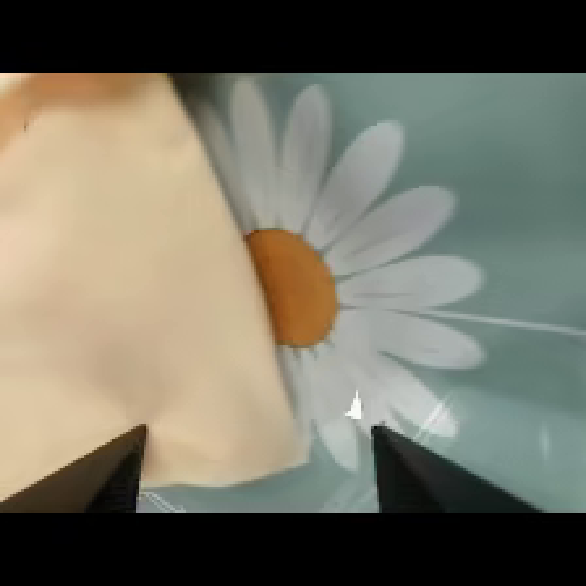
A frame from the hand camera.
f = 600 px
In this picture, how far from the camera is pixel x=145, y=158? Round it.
It's roughly 0.20 m from the lens.

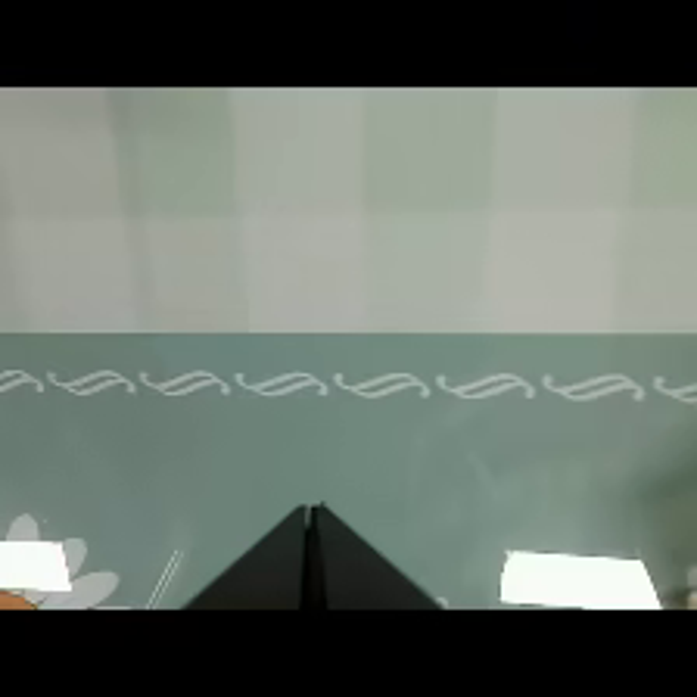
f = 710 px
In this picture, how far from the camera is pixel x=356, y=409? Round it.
It's roughly 0.27 m from the lens.

